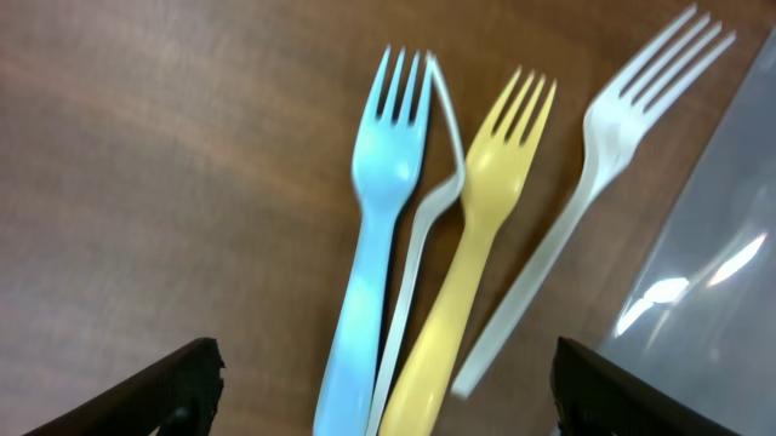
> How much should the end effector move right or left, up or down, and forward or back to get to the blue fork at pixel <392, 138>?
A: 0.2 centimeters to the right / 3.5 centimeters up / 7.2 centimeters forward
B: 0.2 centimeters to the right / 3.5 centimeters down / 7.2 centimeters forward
A
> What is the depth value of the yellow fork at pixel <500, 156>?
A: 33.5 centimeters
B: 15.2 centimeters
B
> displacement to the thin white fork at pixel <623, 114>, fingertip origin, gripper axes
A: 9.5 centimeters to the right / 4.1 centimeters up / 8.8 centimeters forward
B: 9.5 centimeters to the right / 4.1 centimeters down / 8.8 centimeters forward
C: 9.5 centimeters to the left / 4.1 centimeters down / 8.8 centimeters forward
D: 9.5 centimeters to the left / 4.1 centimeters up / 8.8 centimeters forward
A
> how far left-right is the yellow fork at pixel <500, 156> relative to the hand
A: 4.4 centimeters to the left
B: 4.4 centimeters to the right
B
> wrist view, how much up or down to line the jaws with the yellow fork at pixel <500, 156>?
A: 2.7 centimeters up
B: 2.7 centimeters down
A
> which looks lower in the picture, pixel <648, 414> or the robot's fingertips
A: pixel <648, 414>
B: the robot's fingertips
A
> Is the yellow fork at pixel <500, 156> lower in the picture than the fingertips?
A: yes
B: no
B
